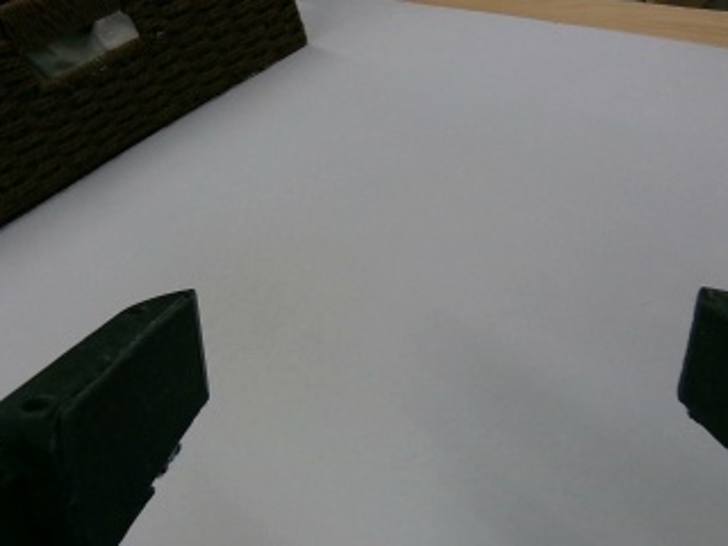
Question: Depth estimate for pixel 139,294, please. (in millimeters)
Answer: The depth is 303 mm.

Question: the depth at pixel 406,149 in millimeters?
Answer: Around 332 mm.

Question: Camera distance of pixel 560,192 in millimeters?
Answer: Around 267 mm.

